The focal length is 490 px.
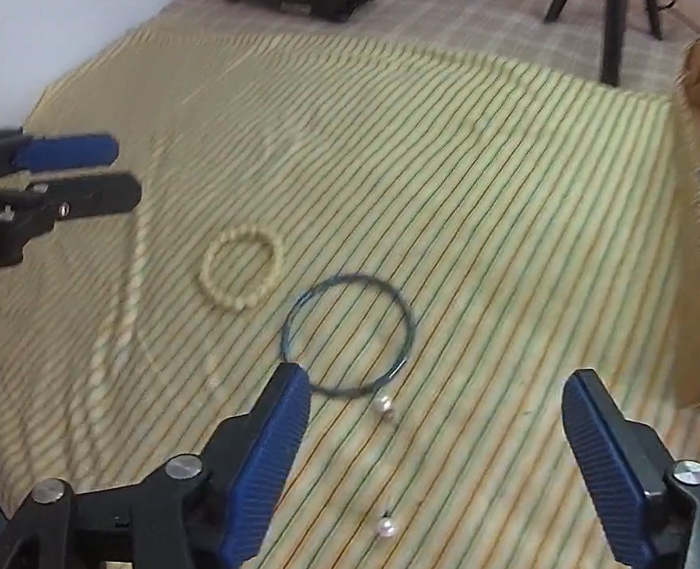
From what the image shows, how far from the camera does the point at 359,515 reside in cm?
20.7

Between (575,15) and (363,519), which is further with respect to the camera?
(575,15)

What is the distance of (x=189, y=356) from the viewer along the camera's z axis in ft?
0.894

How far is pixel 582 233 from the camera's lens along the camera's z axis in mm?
258

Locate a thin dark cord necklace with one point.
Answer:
(346, 335)

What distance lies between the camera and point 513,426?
0.211 m

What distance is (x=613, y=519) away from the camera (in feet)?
0.237

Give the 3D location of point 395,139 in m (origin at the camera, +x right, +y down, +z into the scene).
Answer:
(0.030, -0.102, 0.335)

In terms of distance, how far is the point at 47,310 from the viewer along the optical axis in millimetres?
319

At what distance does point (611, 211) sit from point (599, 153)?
5.3 centimetres

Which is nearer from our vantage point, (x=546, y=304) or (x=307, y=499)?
(x=307, y=499)

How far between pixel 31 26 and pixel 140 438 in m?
0.523

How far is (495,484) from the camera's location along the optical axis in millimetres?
200

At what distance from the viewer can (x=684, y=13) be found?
1.247ft

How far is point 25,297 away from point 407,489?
1.053 ft

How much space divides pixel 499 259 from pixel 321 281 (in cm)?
10.0

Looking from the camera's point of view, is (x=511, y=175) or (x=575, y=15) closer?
(x=511, y=175)

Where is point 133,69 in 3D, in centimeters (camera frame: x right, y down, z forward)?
(-25.9, -23.8, 49.1)
